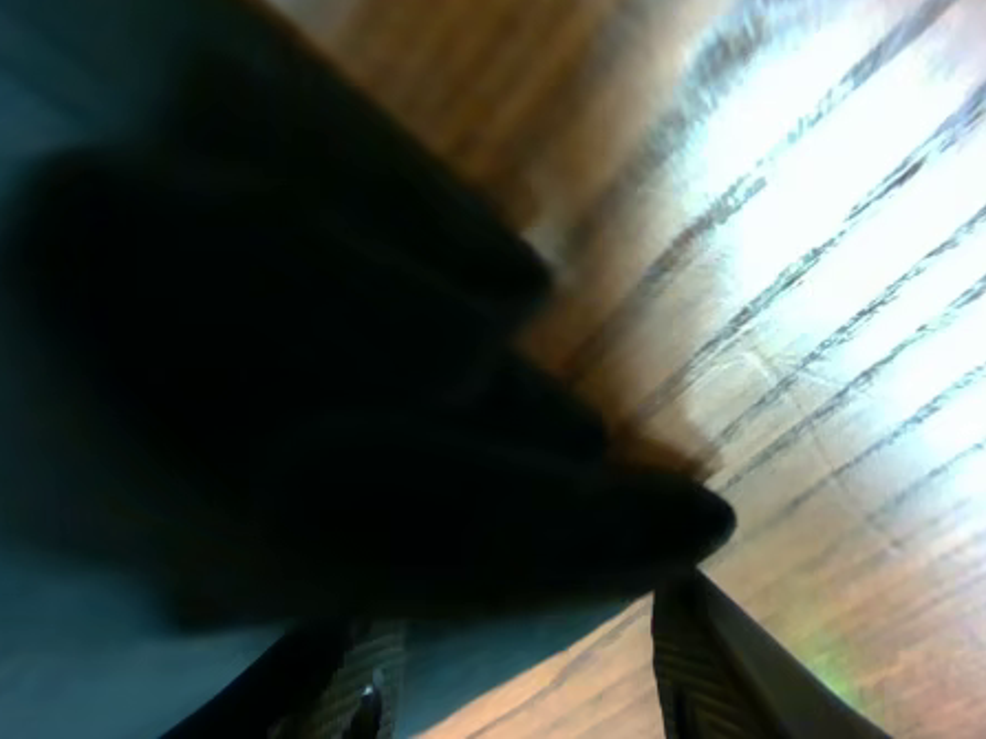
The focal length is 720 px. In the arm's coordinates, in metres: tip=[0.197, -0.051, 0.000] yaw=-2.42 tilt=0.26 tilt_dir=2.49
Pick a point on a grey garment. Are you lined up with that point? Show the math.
Grey garment: pixel (14, 47)
Spot straight below the gripper: (521, 552)
Error right in the picture ≈ -0.043 m
Error up in the picture ≈ 0.067 m
Picture right, in the arm's axes = (cos(yaw), sin(yaw)) = (cos(-2.42), sin(-2.42)) = (-0.751, -0.661)
Picture up, in the arm's axes = (-sin(yaw), cos(yaw)) = (0.661, -0.751)
Move = error right · picture right + error up · picture up = -0.043 · (-0.751, -0.661) + 0.067 · (0.661, -0.751) = (0.077, -0.022) m
Target = tip + move = (0.197, -0.051) + (0.077, -0.022) = (0.274, -0.073) m
Distance to move = √(0.077² + (-0.022)²) = 0.080 m
Lined up (within 0.02 m)? 0.080 ≥ 0.02, so no
